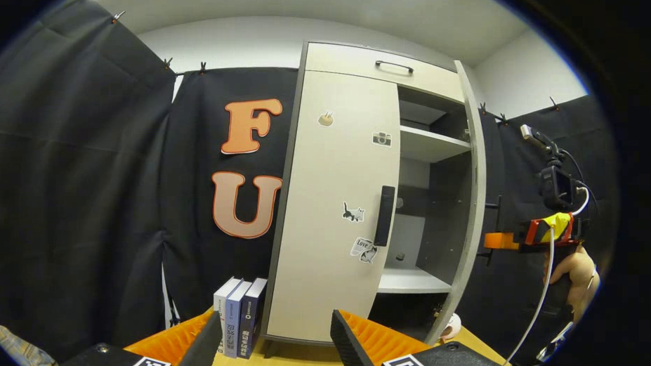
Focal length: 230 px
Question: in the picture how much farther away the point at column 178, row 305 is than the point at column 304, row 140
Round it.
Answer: 28 centimetres.

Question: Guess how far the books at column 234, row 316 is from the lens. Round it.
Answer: 46 centimetres.

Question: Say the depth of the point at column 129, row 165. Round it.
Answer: 64 centimetres.

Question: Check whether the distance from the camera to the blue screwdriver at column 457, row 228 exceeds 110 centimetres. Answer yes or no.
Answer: The camera can't see the blue screwdriver from here.

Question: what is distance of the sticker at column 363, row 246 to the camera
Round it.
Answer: 50 centimetres.

